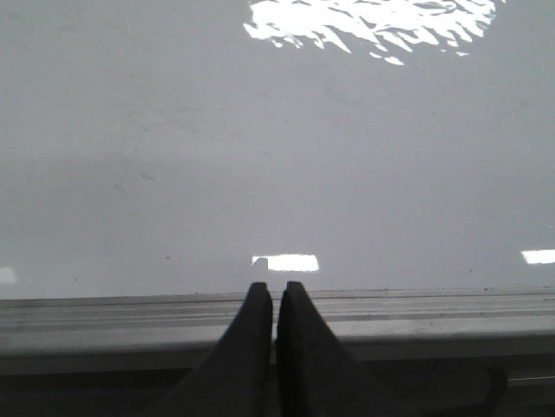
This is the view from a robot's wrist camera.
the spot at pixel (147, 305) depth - 6.4in
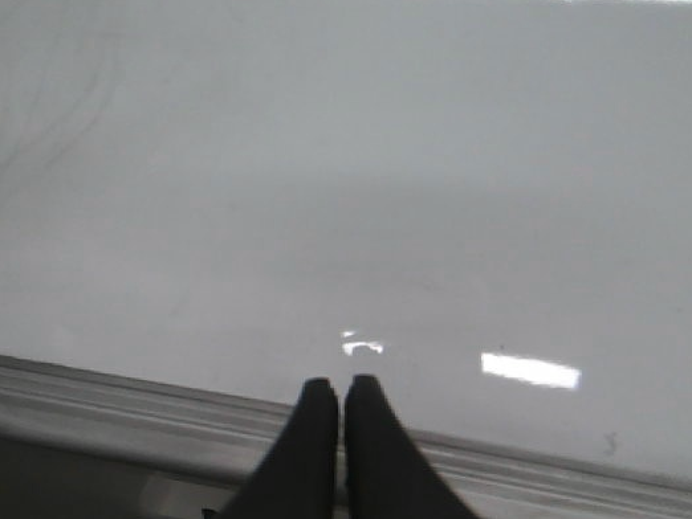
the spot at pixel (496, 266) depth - 6.3in
